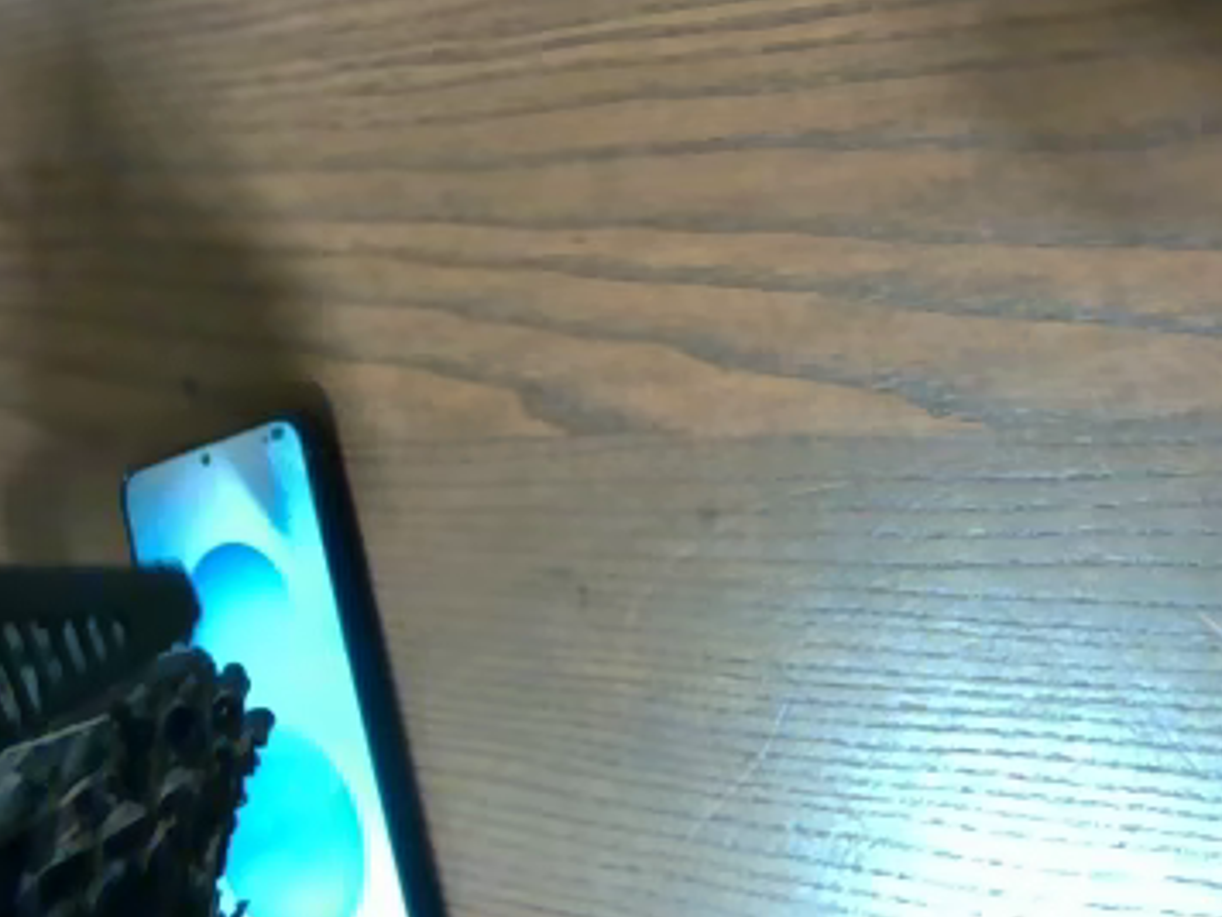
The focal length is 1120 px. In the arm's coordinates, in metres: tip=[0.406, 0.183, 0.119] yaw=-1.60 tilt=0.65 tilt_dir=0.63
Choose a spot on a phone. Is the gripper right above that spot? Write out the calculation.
Phone: at (238, 513)
Going straight down, the gripper lands at: (1038, 537)
Gap right in the picture ~ -0.201 m
Gap up in the picture ~ -0.006 m, after correcting for the viewing angle (in raw pixels, the point is above the landing spot)
Picture right, in the arm's axes = (cos(yaw), sin(yaw)) = (cos(-1.60), sin(-1.60)) = (-0.029, -1.000)
Picture up, in the arm's axes = (-sin(yaw), cos(yaw)) = (1.000, -0.029)
Move = gap right * picture right + gap up * picture up = -0.201 * (-0.029, -1.000) + (-0.006) * (1.000, -0.029) = (0.000, 0.201) m
New position = tip + move = (0.406, 0.183) + (0.000, 0.201) = (0.406, 0.384) m
Length of the move = sqrt(0.000**2 + 0.201**2) = 0.201 m
Lined up (within 0.02 m)? 0.201 >= 0.02, so no
